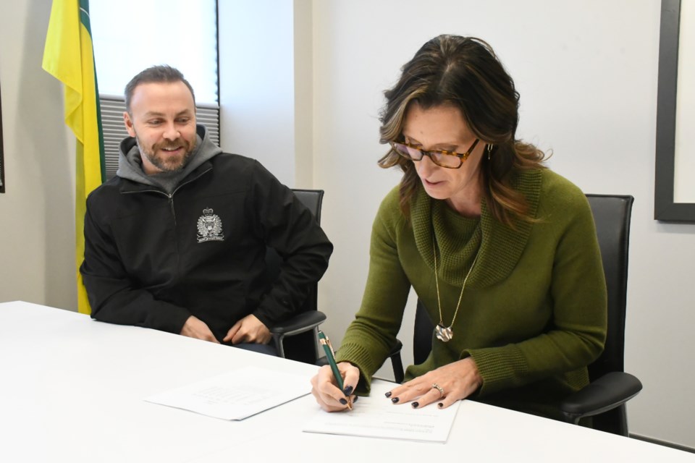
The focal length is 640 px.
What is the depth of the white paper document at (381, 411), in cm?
107.4
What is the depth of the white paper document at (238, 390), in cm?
121.4
